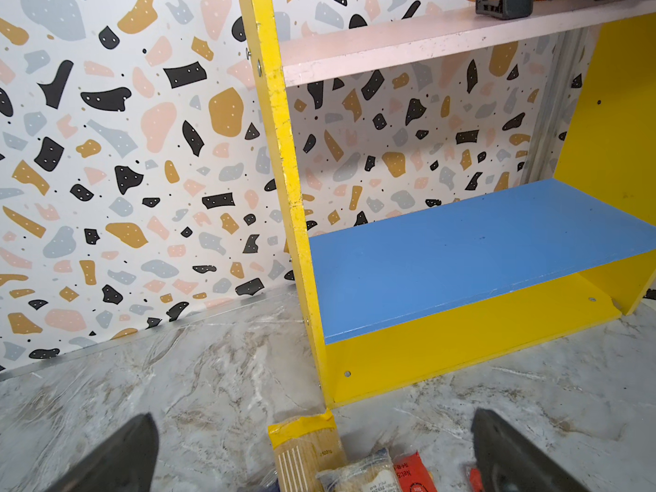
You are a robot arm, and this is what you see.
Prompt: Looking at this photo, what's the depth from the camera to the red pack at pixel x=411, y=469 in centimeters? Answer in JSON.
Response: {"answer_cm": 33.8}

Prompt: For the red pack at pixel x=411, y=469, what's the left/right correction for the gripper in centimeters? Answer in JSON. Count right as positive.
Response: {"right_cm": 10.5}

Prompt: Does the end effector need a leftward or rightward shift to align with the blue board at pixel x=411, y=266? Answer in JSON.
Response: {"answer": "right"}

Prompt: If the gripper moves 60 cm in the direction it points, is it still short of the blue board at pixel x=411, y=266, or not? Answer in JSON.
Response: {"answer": false}

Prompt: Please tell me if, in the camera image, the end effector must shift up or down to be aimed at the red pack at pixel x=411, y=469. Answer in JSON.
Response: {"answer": "down"}

